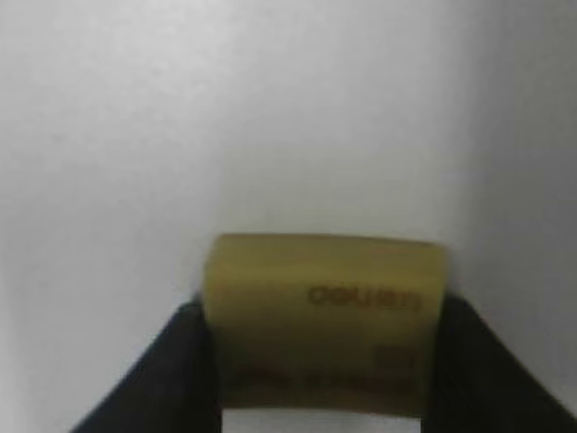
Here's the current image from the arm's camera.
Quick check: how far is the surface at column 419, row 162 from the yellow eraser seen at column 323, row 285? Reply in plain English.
The Euclidean distance from the surface at column 419, row 162 to the yellow eraser seen at column 323, row 285 measures 0.020 m.
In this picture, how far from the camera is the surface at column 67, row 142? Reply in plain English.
From the lens, the surface at column 67, row 142 is about 0.108 m away.
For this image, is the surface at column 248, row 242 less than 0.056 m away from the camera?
no
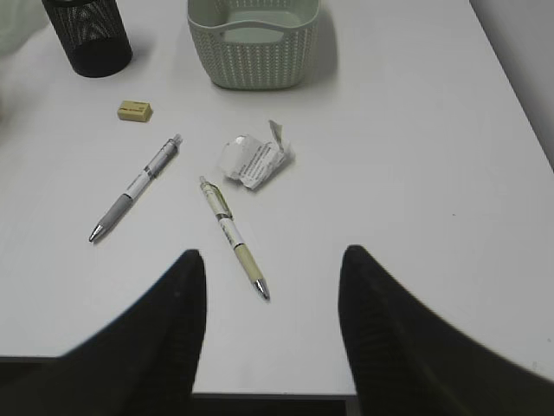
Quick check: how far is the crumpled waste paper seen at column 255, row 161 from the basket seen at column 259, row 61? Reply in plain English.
The Euclidean distance from the crumpled waste paper seen at column 255, row 161 to the basket seen at column 259, row 61 measures 0.127 m.
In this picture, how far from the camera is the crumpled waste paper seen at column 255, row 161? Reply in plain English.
From the lens, the crumpled waste paper seen at column 255, row 161 is about 0.425 m away.
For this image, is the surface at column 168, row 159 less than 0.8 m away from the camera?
yes
